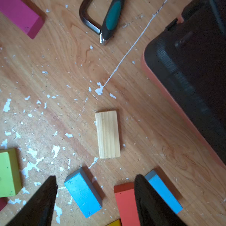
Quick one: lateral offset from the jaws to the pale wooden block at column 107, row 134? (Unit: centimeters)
Right by 1.4 centimeters.
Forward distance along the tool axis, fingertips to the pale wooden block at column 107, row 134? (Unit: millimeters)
80 millimeters.
